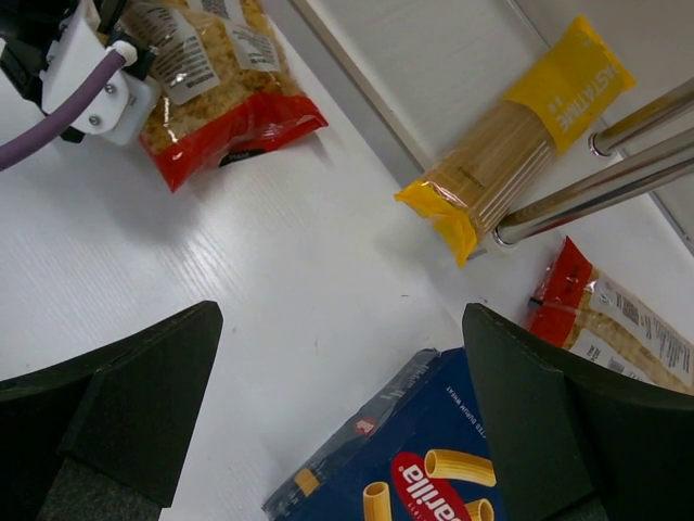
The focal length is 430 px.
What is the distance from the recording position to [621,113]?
460 millimetres

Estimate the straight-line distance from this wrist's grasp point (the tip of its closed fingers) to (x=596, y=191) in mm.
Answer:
212

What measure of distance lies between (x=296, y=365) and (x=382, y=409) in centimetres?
8.4

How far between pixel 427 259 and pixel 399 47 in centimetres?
20.1

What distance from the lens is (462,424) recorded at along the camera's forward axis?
12.91 inches

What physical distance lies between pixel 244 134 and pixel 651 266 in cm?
49.2

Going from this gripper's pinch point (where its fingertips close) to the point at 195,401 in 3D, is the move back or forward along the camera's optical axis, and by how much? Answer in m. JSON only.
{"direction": "back", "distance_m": 0.021}

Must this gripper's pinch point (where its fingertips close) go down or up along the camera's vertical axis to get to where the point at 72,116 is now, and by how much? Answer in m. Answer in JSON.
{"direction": "up", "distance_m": 0.090}

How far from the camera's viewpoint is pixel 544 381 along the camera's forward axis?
0.084 meters

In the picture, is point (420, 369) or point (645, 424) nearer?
point (645, 424)

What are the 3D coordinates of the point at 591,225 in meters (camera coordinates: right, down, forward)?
(0.277, -0.038, 0.498)

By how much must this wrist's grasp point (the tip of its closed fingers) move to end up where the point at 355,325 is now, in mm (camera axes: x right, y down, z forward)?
(4, 43, 243)

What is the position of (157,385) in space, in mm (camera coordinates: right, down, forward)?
(-49, 32, 104)

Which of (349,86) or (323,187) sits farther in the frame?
(349,86)

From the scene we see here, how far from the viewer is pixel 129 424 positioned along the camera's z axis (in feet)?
0.300

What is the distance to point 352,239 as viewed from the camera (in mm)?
409

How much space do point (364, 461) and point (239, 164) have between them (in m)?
0.273

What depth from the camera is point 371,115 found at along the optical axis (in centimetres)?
44.2

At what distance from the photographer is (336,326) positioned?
38.7cm

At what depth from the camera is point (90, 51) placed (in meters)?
0.219

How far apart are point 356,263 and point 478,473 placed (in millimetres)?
202

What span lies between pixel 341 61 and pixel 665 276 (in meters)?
0.460

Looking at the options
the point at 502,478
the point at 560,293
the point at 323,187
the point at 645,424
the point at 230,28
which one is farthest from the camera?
the point at 560,293

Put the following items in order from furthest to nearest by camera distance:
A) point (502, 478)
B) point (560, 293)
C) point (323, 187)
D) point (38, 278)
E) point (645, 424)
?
1. point (560, 293)
2. point (323, 187)
3. point (38, 278)
4. point (502, 478)
5. point (645, 424)

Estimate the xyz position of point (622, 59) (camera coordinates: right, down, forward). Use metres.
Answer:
(0.280, -0.208, 0.442)

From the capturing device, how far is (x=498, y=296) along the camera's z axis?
442 millimetres

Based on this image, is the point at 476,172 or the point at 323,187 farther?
the point at 323,187
